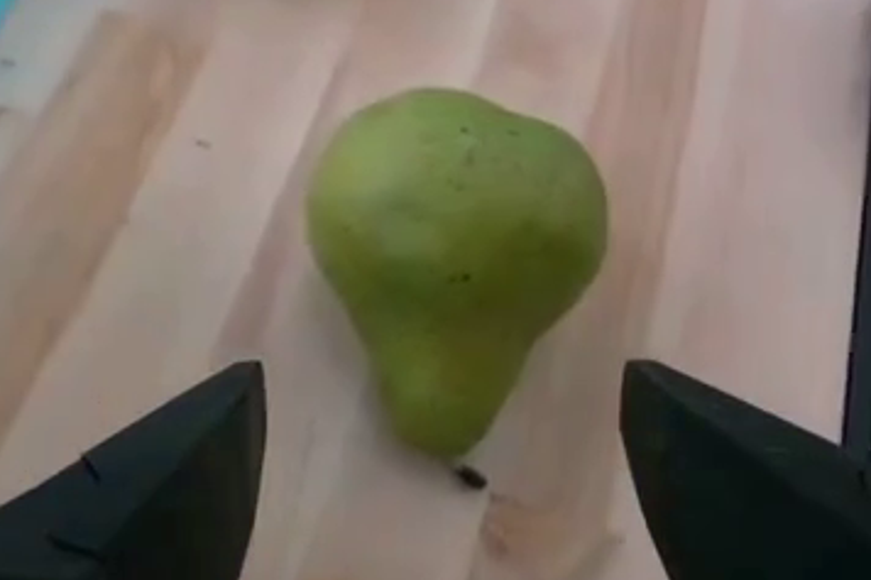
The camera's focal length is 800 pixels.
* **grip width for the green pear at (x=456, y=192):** 7.1 cm
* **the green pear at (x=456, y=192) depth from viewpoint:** 18.2 cm
